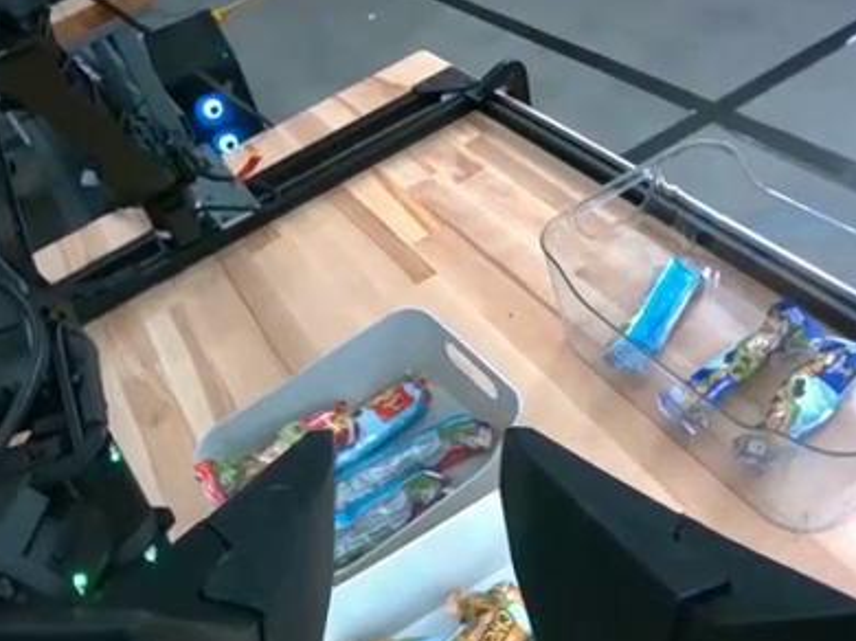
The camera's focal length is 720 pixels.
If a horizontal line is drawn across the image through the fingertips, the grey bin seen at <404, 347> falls above it.
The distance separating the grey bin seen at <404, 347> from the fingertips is 43 centimeters.
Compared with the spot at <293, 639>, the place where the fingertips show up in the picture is higher.
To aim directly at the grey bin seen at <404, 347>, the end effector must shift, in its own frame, down.
